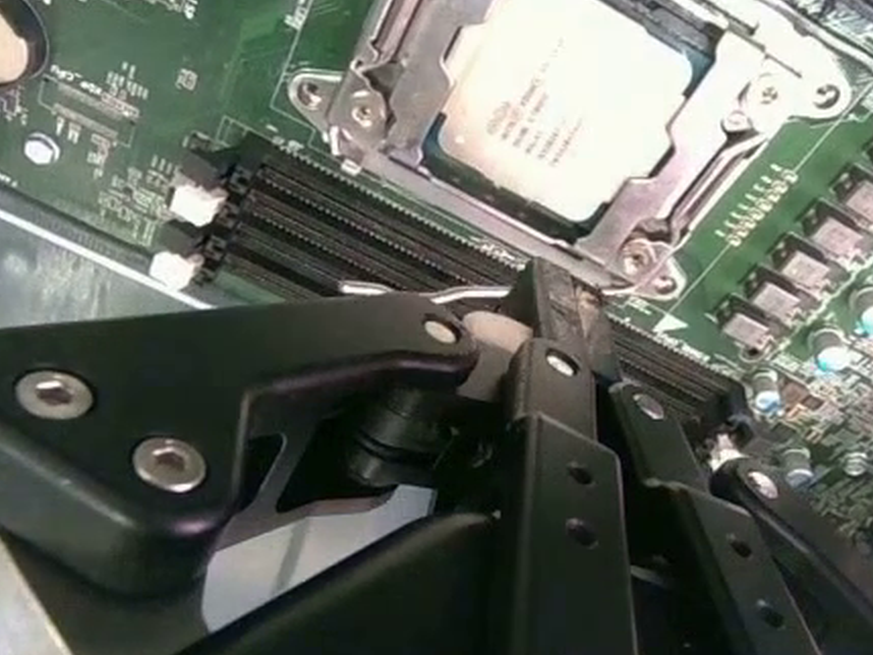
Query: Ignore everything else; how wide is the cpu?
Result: 49 mm.
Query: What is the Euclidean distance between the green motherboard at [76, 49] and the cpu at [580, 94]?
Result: 112 mm.
